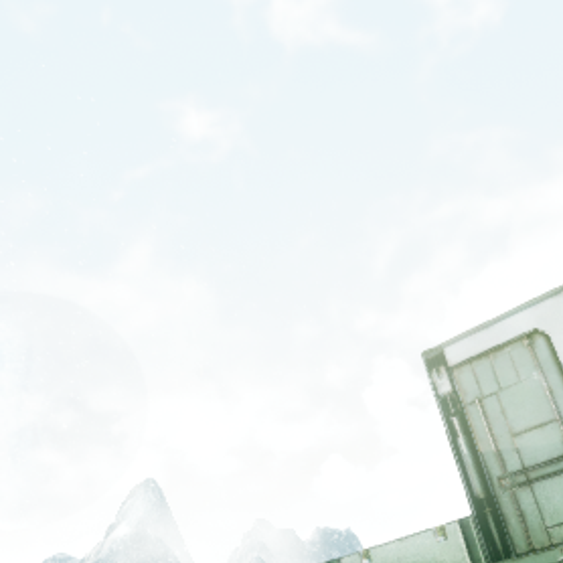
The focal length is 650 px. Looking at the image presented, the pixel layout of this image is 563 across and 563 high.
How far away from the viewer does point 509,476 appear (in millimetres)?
6525

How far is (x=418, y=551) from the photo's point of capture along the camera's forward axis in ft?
22.6

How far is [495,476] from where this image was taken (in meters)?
6.67

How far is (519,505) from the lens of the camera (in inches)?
252

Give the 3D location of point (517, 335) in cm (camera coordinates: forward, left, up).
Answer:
(701, -256, -62)

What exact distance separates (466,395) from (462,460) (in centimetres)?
72

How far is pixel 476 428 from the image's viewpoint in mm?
6969

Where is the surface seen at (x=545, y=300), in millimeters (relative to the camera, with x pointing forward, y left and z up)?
(6940, -2820, -249)

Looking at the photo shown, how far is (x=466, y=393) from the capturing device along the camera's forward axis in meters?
7.18

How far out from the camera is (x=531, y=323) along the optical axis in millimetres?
6955

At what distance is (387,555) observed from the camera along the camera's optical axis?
7.10 meters

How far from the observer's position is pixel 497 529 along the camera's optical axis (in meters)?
6.49

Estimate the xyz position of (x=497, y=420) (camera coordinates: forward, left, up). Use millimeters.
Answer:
(6857, -2324, -1530)
